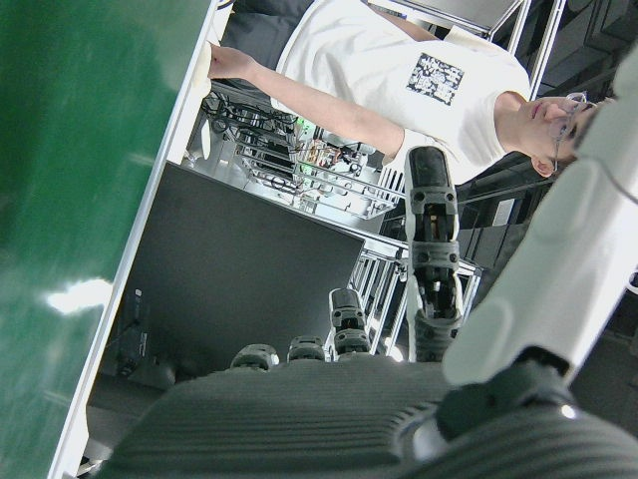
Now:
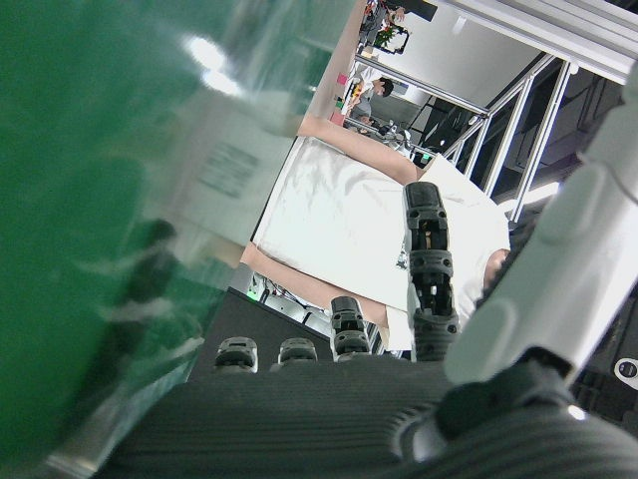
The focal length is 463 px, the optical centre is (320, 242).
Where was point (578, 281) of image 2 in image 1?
moved
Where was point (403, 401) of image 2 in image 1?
on the gripper
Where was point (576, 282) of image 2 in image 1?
moved
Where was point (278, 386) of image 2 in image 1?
on the gripper
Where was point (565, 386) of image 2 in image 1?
on the gripper
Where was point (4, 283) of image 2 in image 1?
out of view
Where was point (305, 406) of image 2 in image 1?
on the gripper
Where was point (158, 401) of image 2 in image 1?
on the gripper
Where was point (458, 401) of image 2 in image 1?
on the gripper
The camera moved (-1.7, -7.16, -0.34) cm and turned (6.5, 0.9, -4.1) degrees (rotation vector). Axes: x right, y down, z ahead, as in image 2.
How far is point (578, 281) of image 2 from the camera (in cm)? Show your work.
Match in image 1: it moved, so can't triangulate
Estimated depth ≈ 6.9 cm
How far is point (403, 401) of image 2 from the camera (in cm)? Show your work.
Match in image 1: it moves with the camera, so can't triangulate
Estimated depth ≈ 8.6 cm
